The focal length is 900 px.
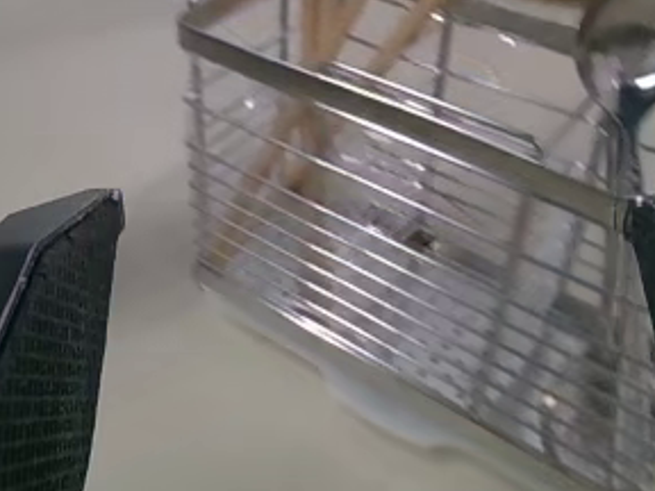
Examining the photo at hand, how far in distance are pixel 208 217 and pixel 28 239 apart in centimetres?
31.1

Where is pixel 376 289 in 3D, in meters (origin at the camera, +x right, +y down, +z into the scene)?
(0.020, 0.018, 0.380)

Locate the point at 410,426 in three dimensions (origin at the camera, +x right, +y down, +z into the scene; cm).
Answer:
(3.0, 6.7, 34.7)

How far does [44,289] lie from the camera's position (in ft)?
0.241

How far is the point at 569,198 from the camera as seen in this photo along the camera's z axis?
244 millimetres

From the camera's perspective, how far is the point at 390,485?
332 millimetres

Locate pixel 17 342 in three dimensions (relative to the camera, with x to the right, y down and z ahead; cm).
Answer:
(-2.4, 0.7, 6.7)

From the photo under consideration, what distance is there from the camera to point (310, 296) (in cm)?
38.3

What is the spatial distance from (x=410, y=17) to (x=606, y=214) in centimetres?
10.7

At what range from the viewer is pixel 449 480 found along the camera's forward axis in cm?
33.4

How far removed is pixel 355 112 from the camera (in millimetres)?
260

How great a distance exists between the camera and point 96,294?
0.091 metres

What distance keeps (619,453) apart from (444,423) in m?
0.061

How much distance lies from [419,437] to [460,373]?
0.100 feet

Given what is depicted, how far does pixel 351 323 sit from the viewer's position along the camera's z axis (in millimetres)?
367

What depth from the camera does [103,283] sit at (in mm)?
93
